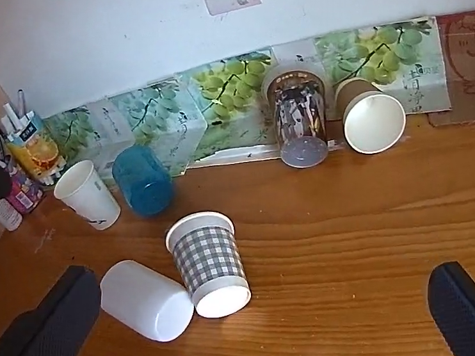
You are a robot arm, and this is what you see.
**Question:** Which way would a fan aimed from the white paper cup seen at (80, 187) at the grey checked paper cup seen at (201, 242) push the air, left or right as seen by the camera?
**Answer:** right

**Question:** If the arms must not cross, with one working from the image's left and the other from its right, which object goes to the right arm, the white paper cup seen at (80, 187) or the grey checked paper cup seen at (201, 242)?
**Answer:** the grey checked paper cup

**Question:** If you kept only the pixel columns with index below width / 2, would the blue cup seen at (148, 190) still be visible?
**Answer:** yes

